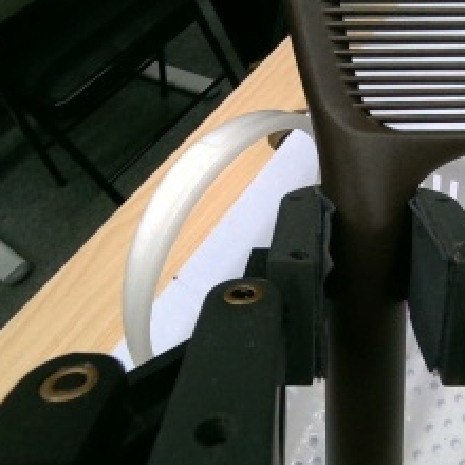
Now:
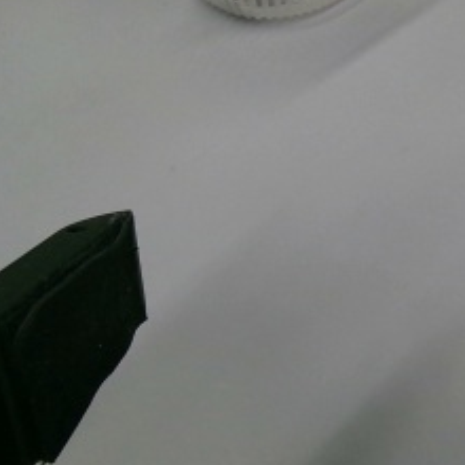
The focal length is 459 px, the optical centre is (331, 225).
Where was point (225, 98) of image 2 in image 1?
out of view
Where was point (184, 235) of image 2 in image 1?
out of view
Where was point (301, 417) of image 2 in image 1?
out of view
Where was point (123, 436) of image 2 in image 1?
out of view
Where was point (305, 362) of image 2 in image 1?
out of view
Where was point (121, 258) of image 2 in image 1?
on the gripper
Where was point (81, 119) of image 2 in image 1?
out of view
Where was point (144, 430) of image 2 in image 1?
out of view
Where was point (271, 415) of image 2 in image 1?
out of view
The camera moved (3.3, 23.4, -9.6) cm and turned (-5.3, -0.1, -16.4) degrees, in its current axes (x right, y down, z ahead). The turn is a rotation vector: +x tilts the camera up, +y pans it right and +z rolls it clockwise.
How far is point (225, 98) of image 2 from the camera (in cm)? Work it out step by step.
In image 1: out of view, so can't triangulate
Estimated depth ≈ 23.8 cm
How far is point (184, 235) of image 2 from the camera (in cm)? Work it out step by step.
In image 1: out of view, so can't triangulate
Estimated depth ≈ 19.2 cm
